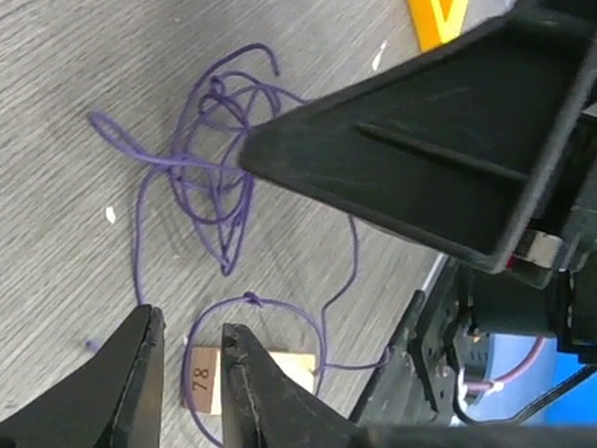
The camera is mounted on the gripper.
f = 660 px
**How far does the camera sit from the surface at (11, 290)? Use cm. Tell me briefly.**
The surface at (11, 290) has a depth from the camera of 18.4 centimeters.

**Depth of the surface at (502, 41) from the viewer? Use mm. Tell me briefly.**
The depth of the surface at (502, 41) is 179 millimeters.

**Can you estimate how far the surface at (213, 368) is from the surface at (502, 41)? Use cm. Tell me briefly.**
The distance separating the surface at (502, 41) and the surface at (213, 368) is roughly 14.8 centimeters.

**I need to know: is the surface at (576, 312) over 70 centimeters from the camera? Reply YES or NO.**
NO

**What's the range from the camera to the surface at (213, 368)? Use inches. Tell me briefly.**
The estimated depth of the surface at (213, 368) from the camera is 9.7 inches.

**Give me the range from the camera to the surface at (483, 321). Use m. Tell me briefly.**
The z-distance from the camera to the surface at (483, 321) is 0.496 meters.

